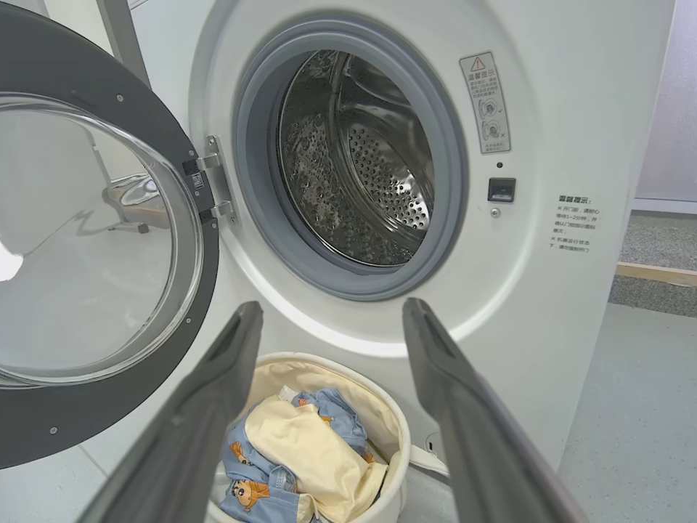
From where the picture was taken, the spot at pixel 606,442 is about 23 inches away.
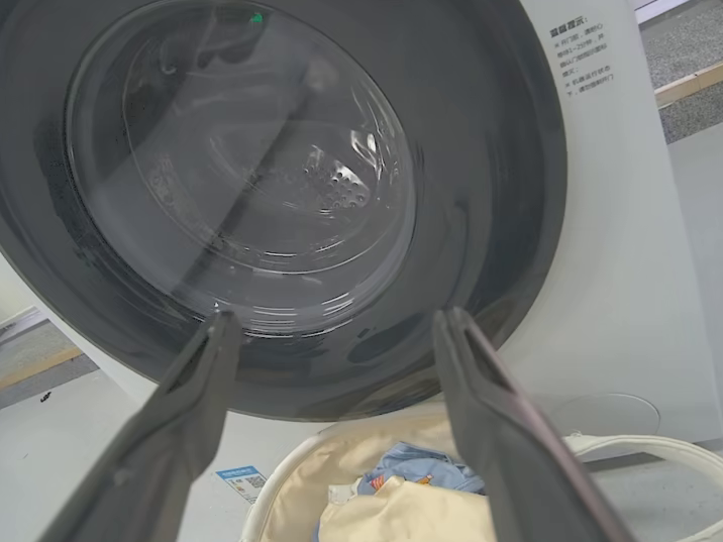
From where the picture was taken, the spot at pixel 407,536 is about 15 inches away.
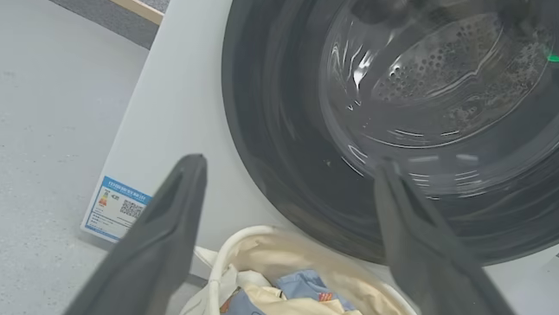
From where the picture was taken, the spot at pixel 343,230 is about 21 inches away.
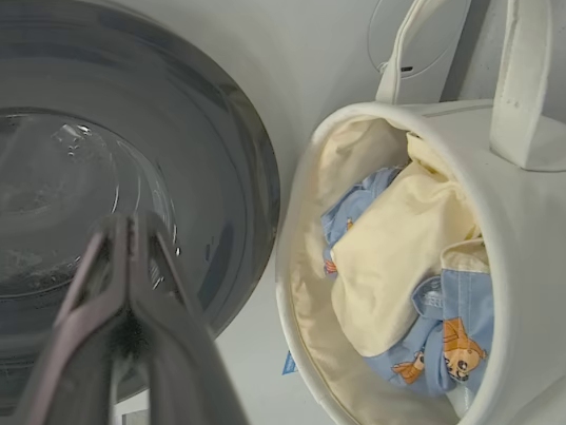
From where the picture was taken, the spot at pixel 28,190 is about 18 inches away.
